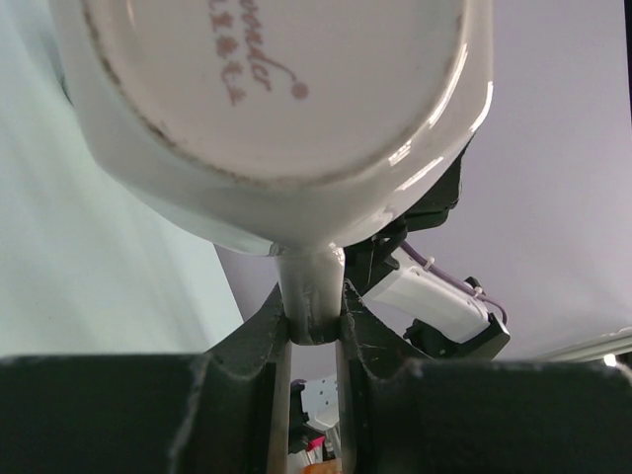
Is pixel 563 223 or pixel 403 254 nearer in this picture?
pixel 403 254

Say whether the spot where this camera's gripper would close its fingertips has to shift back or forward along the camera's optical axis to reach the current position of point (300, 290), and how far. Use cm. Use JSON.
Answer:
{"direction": "back", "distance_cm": 4.6}

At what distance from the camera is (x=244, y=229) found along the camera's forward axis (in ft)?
0.270

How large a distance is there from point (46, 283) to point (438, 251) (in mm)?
750

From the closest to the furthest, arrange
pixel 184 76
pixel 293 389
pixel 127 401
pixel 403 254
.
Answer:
pixel 127 401, pixel 184 76, pixel 403 254, pixel 293 389

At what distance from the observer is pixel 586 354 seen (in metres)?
0.949

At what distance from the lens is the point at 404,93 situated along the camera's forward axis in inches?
3.05

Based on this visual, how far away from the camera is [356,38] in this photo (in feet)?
0.250

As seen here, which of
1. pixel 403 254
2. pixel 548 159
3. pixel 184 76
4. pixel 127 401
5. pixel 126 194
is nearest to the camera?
pixel 127 401

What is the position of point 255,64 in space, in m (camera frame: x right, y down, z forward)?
(-0.012, -0.034, 0.074)

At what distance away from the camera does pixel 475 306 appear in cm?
45.0

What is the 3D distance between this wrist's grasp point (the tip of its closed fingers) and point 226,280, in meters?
0.718

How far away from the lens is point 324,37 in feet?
0.247

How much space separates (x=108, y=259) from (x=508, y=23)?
81.8 cm

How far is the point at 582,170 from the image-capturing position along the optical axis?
0.834m

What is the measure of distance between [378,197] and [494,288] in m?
0.930

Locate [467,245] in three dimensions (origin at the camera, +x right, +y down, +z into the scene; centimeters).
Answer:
(33.9, 1.2, 88.1)

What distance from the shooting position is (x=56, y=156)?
40.2 centimetres

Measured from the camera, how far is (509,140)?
2.668 feet

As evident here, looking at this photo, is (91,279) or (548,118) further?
(548,118)

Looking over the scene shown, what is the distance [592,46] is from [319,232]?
0.947m

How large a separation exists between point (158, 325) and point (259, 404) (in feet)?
1.627

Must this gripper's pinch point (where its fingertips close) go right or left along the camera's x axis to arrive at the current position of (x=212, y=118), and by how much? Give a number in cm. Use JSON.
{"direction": "left", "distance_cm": 1.8}

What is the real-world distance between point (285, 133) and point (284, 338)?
0.180 feet

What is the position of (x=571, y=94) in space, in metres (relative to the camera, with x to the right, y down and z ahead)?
(0.520, -0.301, 0.788)

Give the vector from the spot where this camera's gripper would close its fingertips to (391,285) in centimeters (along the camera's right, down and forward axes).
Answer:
(7.3, 2.7, 23.3)
